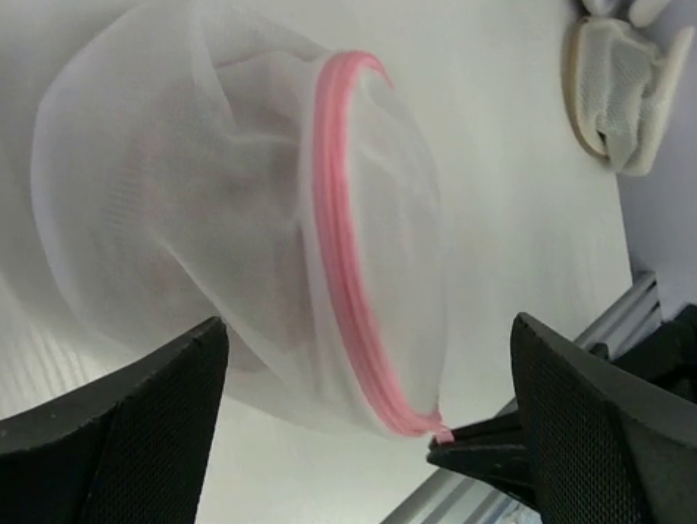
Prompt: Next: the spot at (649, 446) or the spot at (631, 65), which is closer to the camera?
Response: the spot at (649, 446)

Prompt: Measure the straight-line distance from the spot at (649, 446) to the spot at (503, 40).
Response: around 489 mm

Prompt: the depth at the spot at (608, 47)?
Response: around 568 mm

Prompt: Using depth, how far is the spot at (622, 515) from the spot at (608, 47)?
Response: around 591 mm

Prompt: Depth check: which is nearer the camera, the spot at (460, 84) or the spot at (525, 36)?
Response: the spot at (460, 84)

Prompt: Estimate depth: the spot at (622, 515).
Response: around 82 mm

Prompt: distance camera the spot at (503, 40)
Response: around 500 mm

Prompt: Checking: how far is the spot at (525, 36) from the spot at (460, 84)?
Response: around 132 mm

